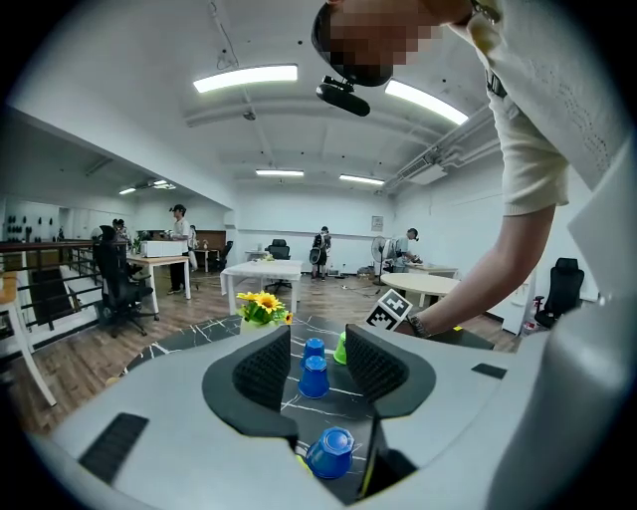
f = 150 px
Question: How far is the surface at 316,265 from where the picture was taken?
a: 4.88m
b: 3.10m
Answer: a

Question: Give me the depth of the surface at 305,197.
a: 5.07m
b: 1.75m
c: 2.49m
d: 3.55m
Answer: a

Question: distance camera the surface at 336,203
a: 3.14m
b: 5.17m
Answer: b

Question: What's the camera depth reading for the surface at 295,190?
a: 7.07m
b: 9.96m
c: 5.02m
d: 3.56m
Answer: c

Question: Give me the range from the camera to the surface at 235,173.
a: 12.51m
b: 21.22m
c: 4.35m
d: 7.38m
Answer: c

